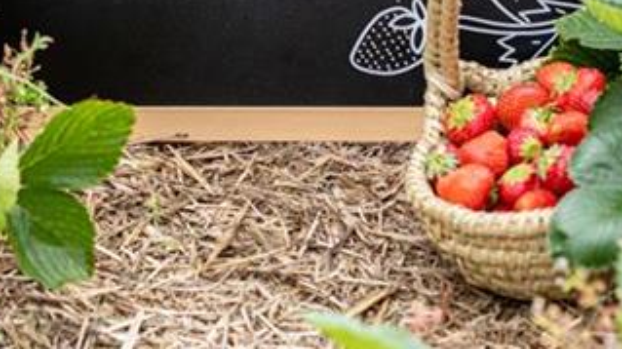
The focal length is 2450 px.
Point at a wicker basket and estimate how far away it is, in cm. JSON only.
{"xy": [449, 77], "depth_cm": 165.3}
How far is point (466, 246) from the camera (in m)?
1.530
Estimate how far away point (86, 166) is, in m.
1.483
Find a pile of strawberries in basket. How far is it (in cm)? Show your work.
Location: (515, 141)
Opposite edges: (439, 195), (603, 77)
Size in pixels = √((603 − 439)² + (195 − 77)²) = 202 px
Real size ≈ 13.0 cm
Depth = focal length × real size / size in pixels = 2450 × 13.0 / 202 = 157.7 cm
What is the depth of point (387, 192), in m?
1.702
